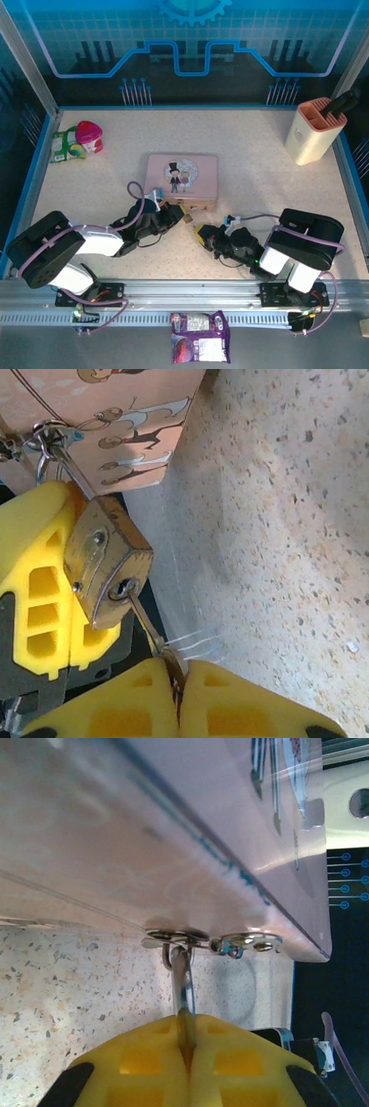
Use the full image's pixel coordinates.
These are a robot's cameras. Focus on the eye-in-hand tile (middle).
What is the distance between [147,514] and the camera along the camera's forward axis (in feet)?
1.493

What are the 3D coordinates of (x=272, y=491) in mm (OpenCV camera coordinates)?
(31, -22, 140)

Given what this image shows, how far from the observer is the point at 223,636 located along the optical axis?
0.898 feet

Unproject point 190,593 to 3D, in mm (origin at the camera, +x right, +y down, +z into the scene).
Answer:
(5, 34, 345)

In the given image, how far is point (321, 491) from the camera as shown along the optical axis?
0.111 m

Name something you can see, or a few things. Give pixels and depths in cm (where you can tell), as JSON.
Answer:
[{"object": "small brass padlock", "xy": [110, 561], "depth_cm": 10.9}, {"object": "thin silver key", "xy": [149, 627]}]

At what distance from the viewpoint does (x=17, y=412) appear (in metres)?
0.123

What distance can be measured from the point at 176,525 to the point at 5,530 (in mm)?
203

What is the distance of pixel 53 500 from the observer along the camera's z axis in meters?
0.122

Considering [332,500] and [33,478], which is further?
[33,478]

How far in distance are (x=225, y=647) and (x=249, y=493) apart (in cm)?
14.7

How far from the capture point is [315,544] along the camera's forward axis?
0.123 metres

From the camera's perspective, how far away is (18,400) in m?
0.118

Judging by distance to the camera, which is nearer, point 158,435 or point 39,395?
point 39,395

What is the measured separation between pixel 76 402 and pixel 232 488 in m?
0.076

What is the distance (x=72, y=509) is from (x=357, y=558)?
0.083 metres

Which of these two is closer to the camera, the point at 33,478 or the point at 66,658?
the point at 66,658

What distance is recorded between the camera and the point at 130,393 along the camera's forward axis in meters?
0.134
